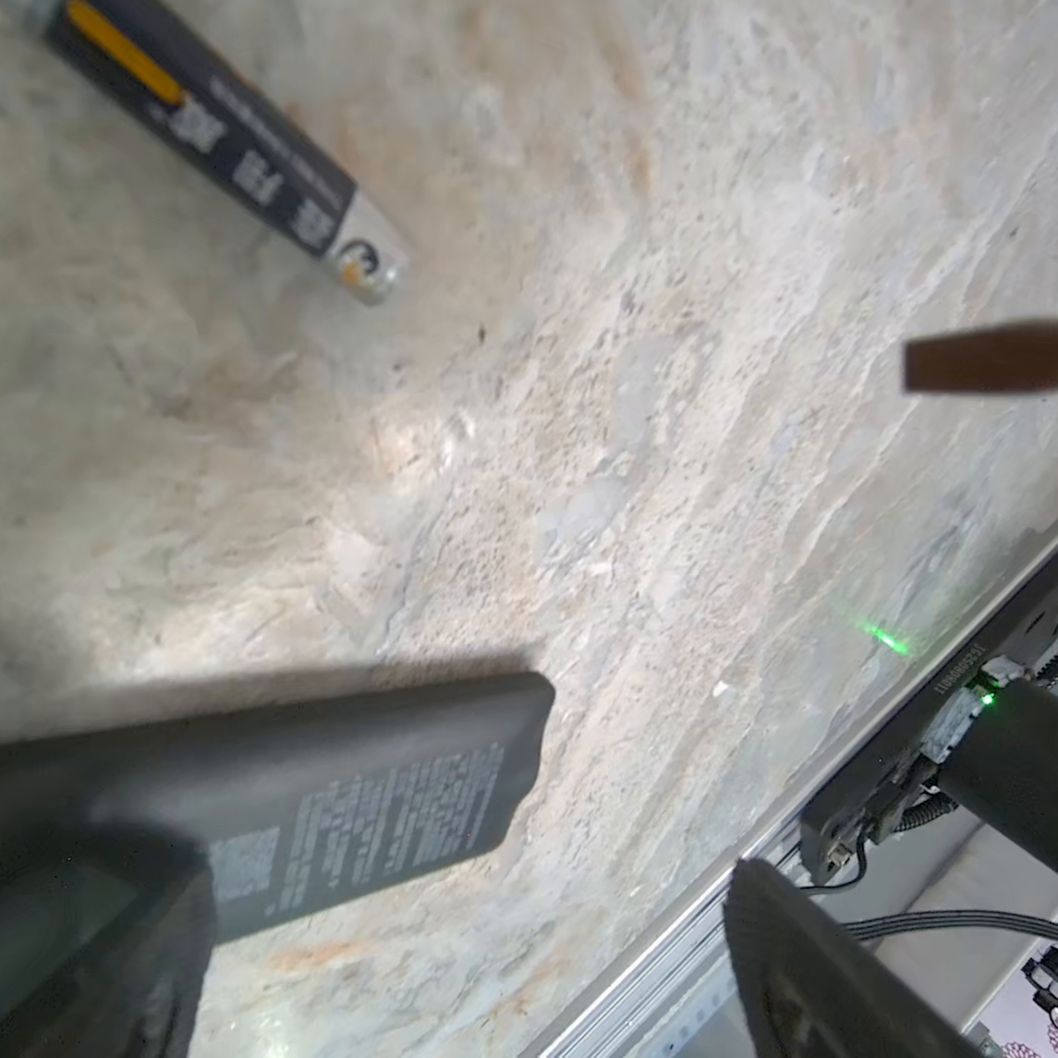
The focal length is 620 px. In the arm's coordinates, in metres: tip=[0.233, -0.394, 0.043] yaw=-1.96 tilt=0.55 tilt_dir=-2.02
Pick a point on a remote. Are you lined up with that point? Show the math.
Remote: pixel (348, 793)
Where the gripper would land: (398, 781)
Offset right in the image ≈ -0.010 m
Offset up in the image ≈ 0.003 m
Image right, in the arm's axes = (cos(yaw), sin(yaw)) = (cos(-1.96), sin(-1.96)) = (-0.379, -0.925)
Image up, in the arm's axes = (-sin(yaw), cos(yaw)) = (0.925, -0.379)
Move = offset right × image right + offset up × image up = -0.010 × (-0.379, -0.925) + 0.003 × (0.925, -0.379) = (0.007, 0.008) m
New position = tip + move = (0.233, -0.394) + (0.007, 0.008) = (0.240, -0.386) m
Distance to move = √(0.007² + 0.008²) = 0.011 m
Lined up (within 0.02 m)? 0.011 < 0.02, so yes
